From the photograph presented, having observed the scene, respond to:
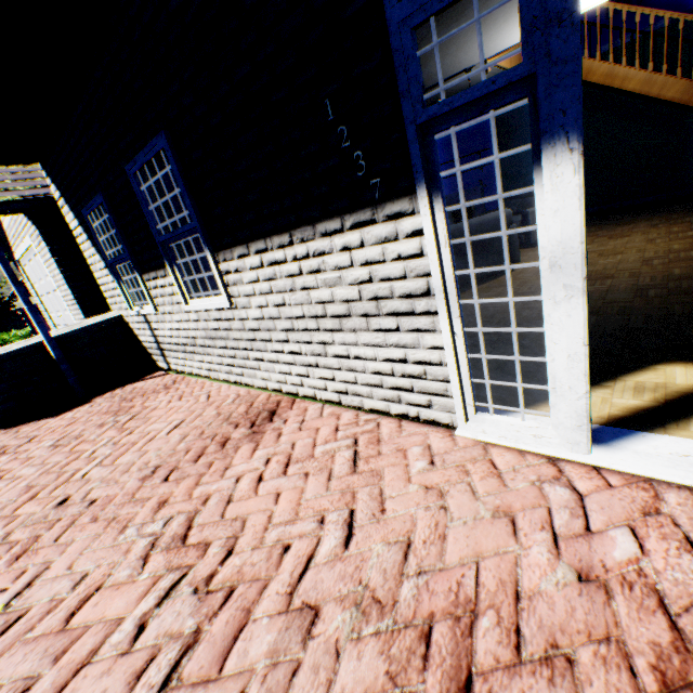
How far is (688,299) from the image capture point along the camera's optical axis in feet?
10.5

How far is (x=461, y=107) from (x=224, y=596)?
2.57m

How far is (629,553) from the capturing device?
145 centimetres

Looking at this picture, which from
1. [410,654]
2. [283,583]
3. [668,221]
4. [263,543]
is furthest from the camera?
[668,221]

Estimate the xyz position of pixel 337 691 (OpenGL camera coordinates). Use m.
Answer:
(-0.03, -1.24, -1.24)

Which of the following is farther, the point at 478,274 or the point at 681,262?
the point at 478,274

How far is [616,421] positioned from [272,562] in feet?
6.84

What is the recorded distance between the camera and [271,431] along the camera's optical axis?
3080 mm

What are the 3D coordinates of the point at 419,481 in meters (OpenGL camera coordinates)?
(0.44, -0.82, -2.10)

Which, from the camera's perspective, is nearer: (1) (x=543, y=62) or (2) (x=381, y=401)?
(1) (x=543, y=62)

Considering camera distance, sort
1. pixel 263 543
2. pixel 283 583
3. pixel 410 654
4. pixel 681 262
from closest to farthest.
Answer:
1. pixel 410 654
2. pixel 283 583
3. pixel 263 543
4. pixel 681 262

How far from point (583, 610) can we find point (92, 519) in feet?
9.75

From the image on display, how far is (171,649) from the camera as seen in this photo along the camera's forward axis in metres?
1.51

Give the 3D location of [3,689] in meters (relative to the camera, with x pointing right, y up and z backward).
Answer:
(-1.50, -1.50, -1.52)

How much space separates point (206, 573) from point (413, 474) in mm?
1270

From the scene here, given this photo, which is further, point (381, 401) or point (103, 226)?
point (103, 226)

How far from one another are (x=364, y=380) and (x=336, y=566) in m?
1.33

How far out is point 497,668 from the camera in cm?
120

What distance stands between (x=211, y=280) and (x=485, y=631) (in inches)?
160

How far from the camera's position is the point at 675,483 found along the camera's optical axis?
5.57ft

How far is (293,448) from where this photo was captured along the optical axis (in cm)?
274

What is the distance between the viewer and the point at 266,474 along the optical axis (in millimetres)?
2508

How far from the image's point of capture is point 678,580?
4.32 ft
